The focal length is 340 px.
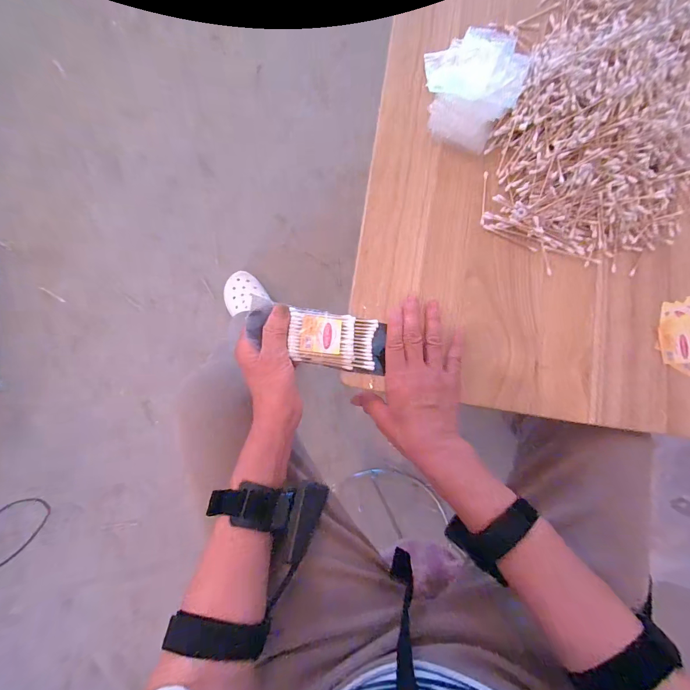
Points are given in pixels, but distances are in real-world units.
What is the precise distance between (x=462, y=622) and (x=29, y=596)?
1072 mm

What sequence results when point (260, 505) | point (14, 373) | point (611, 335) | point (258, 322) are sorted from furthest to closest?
point (14, 373), point (611, 335), point (258, 322), point (260, 505)

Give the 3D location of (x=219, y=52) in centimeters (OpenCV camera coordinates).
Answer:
(-37.0, -86.5, 101.0)

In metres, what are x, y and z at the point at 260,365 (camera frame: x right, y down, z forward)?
(-0.086, 0.020, 0.349)

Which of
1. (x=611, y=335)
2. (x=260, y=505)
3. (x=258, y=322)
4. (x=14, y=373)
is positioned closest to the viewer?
(x=260, y=505)

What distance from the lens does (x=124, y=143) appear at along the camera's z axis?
0.961 meters

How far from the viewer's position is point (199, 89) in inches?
39.27

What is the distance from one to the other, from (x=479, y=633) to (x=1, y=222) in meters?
1.310

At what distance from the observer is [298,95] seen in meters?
1.022

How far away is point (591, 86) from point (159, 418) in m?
1.109

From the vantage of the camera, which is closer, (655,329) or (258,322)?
(258,322)

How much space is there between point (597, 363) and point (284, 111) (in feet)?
3.470

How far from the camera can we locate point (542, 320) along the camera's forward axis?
410mm

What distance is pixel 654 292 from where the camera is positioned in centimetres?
42.0

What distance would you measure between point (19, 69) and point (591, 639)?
5.308ft

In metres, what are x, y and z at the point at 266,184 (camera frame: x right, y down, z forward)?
(-0.228, -0.466, 0.995)

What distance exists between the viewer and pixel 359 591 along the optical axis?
1.209 ft

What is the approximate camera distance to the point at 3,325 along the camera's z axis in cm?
85.5

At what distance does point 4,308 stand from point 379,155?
1.004 metres

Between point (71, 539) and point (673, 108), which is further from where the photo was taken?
point (71, 539)

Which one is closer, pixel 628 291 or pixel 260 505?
pixel 260 505

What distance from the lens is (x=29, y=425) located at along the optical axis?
930mm

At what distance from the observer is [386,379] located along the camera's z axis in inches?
15.03
